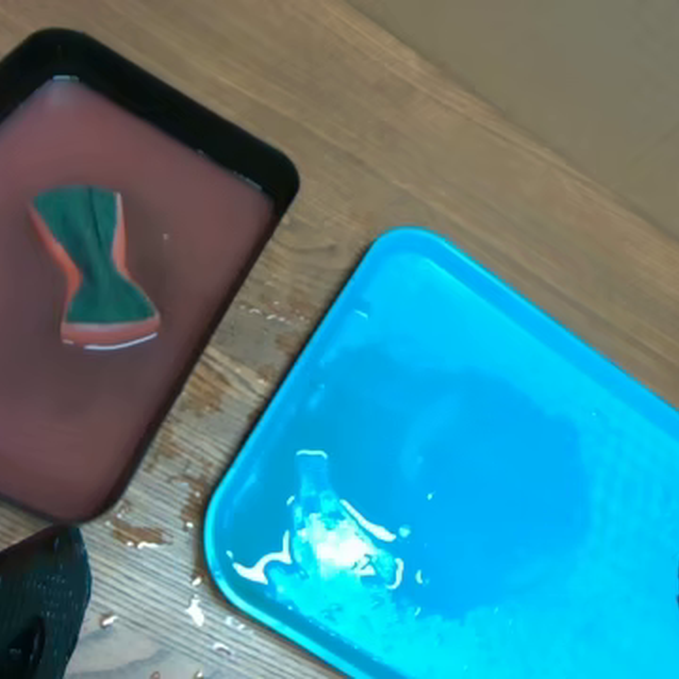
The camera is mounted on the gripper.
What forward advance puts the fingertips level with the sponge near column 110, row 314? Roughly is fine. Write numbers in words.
Nine inches.
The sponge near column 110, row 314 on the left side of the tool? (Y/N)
Y.
